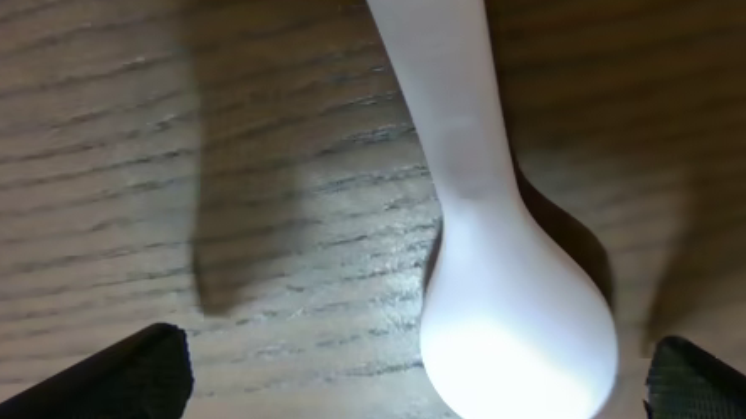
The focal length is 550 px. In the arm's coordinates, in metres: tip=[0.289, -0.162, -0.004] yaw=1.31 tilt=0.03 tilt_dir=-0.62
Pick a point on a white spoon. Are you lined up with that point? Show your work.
White spoon: pixel (517, 339)
Where the gripper would land: (413, 353)
Offset right in the picture ≈ 0.018 m
Offset up in the picture ≈ 0.007 m
Picture right, in the arm's axes = (cos(yaw), sin(yaw)) = (cos(1.31), sin(1.31)) = (0.258, 0.966)
Picture up, in the arm's axes = (-sin(yaw), cos(yaw)) = (-0.966, 0.258)
Move = offset right * picture right + offset up * picture up = 0.018 * (0.258, 0.966) + 0.007 * (-0.966, 0.258) = (-0.002, 0.019) m
Target = tip + move = (0.289, -0.162) + (-0.002, 0.019) = (0.287, -0.143) m
Distance to move = sqrt((-0.002)^2 + 0.019^2) = 0.019 m
Lined up (within 0.02 m)? 0.019 < 0.02, so yes
